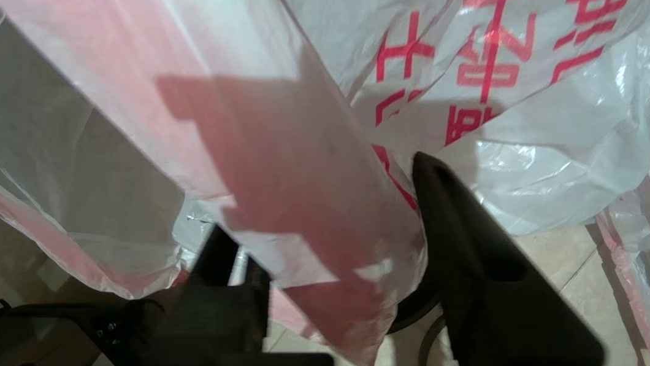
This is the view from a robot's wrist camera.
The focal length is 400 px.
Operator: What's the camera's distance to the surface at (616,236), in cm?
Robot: 53.1
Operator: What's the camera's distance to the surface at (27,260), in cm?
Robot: 86.9
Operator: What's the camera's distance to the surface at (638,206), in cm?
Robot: 48.1
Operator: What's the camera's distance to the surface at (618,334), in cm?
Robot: 59.9
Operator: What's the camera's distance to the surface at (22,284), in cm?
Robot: 86.9
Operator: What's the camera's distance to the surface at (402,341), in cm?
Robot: 66.9
